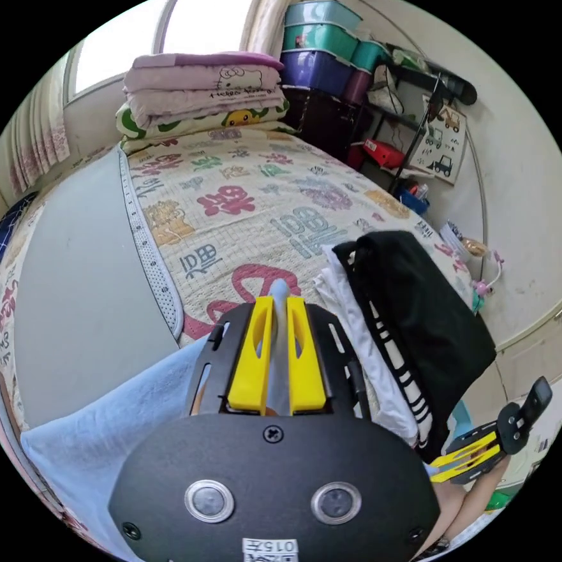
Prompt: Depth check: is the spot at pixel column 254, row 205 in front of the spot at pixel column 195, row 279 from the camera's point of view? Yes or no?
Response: no

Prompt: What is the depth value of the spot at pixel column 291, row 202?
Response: 51.7 cm

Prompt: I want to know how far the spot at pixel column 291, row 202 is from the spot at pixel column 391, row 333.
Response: 44.0 cm

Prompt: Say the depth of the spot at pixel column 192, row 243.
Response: 37.0 cm

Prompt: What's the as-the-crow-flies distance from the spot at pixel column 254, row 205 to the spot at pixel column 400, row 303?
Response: 43.0 cm

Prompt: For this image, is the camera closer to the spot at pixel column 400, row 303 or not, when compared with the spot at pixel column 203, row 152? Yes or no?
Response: yes

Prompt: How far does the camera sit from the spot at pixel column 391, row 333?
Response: 27.4 cm

